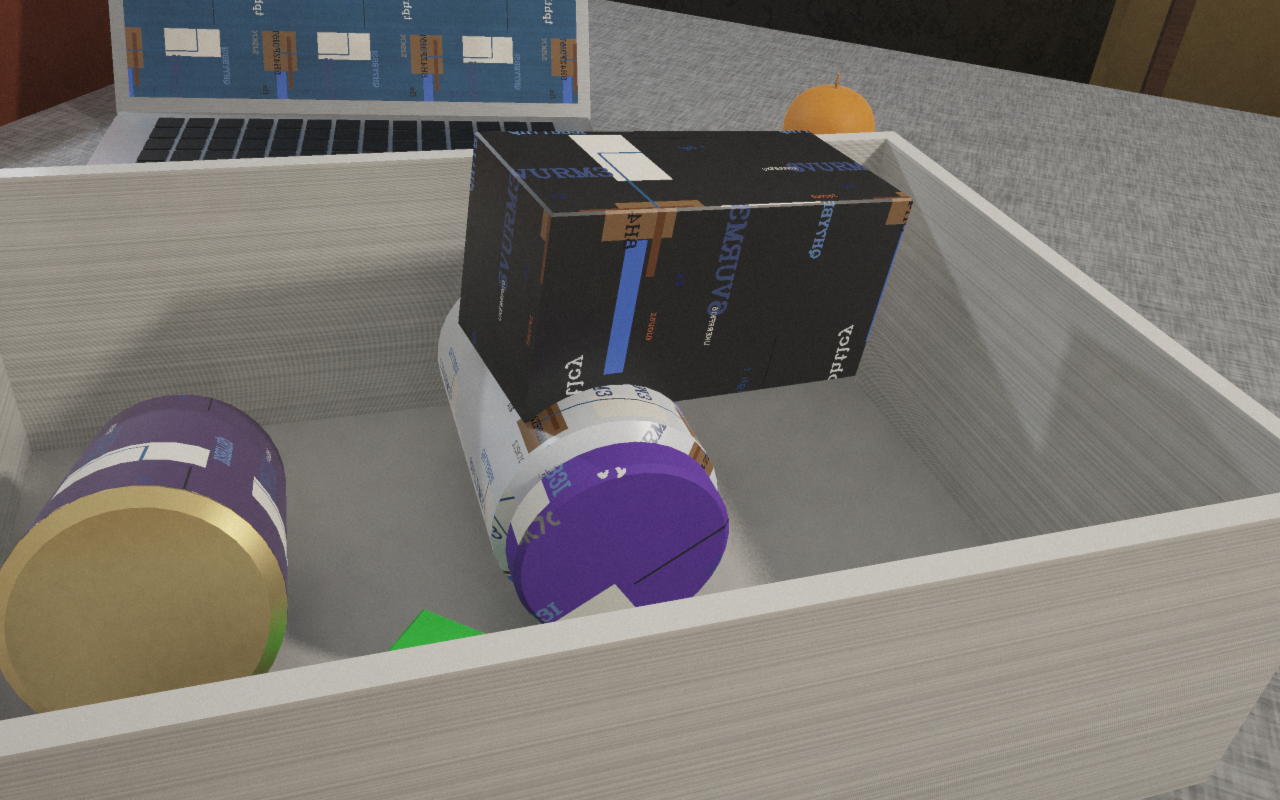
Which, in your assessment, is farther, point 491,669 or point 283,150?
point 283,150

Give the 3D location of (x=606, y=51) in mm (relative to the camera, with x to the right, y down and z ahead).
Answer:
(-30, -313, 939)

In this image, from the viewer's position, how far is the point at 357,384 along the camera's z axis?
0.451m

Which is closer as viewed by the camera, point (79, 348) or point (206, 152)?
point (79, 348)

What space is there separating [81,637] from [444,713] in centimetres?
10.2

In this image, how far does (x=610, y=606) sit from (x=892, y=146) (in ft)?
0.814

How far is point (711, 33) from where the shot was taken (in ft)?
3.327

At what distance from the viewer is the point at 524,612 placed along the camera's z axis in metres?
0.372

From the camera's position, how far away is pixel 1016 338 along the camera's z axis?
393 mm

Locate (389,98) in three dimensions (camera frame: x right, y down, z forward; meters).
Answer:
(-0.176, -0.212, 0.735)

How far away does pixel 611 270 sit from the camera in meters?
0.310

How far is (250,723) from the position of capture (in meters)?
0.192

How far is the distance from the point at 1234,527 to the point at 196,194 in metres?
0.351

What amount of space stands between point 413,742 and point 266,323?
25.8 centimetres

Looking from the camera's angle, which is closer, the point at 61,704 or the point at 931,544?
the point at 61,704

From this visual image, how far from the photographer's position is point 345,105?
0.730m

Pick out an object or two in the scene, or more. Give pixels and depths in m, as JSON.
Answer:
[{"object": "jar", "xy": [586, 491], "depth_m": 0.303}]

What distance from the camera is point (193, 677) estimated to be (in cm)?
25.7
